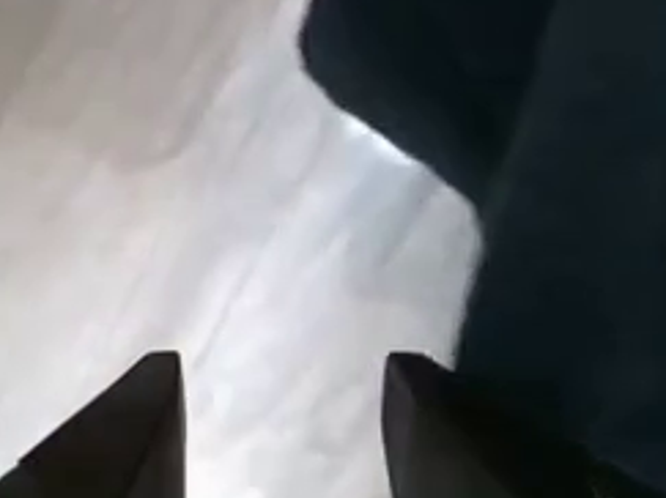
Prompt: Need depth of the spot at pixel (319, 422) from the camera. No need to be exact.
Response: about 0.20m

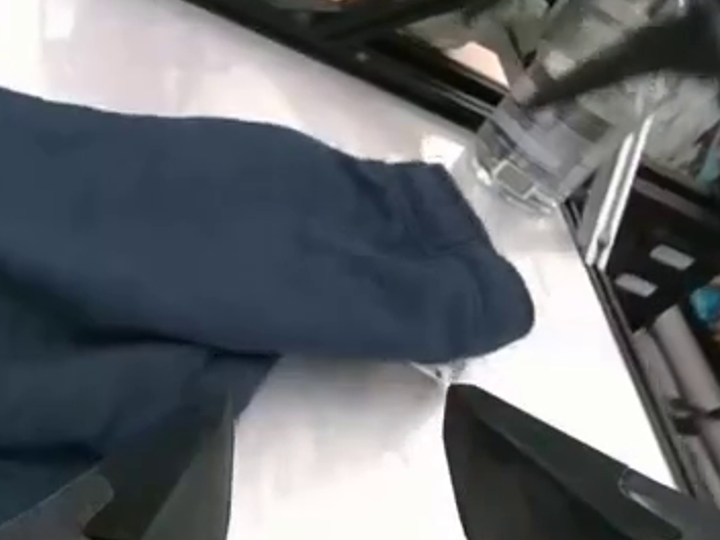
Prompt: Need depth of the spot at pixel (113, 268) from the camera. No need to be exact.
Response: about 0.24m

